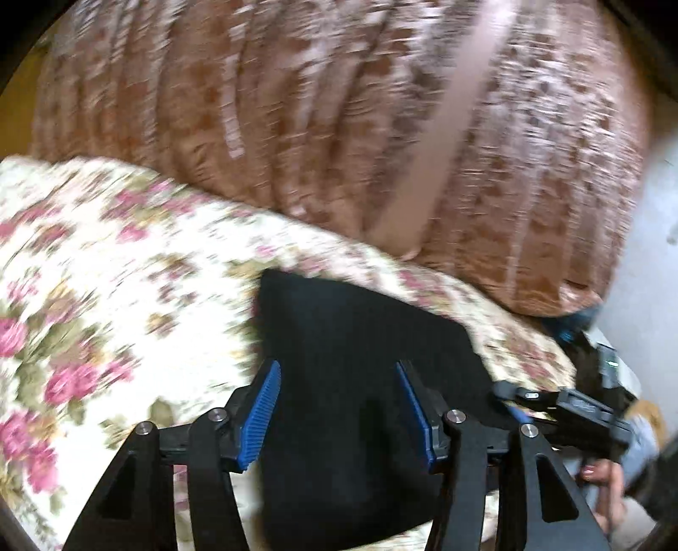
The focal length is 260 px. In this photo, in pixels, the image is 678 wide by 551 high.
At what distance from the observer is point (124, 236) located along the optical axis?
0.28m

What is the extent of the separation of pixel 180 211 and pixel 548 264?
2.953ft

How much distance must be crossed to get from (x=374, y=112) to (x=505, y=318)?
0.67 m

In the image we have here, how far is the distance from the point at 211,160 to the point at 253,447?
54.6 cm

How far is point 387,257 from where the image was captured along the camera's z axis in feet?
1.97

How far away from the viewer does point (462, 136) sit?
0.42 meters

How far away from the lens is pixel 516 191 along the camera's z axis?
0.53 metres

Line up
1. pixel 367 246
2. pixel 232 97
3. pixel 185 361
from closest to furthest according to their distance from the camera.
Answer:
pixel 185 361 < pixel 232 97 < pixel 367 246

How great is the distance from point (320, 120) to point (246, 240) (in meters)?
0.28

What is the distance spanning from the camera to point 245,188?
50.8cm

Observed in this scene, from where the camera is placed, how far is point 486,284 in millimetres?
715

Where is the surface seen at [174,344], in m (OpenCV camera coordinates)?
(-0.150, 0.046, 0.205)

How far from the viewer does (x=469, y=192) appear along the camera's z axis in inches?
21.35

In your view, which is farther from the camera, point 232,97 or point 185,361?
point 232,97

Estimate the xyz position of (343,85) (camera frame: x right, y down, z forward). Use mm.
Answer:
(13, -396, 375)

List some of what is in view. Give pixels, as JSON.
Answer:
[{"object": "floral quilt", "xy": [106, 276]}]

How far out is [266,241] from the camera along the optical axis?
1.391 ft

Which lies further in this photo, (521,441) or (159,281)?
(159,281)
